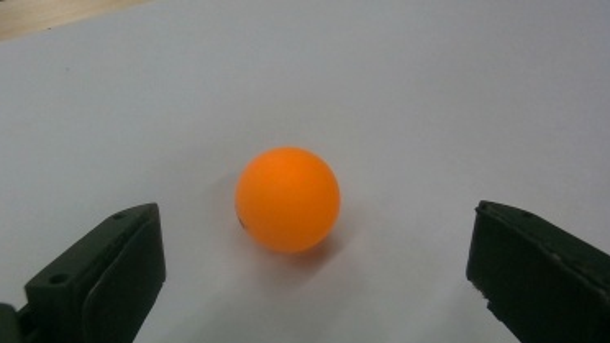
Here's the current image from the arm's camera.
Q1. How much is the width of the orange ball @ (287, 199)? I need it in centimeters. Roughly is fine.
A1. About 4 centimeters.

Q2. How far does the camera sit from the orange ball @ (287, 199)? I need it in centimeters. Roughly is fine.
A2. About 12 centimeters.

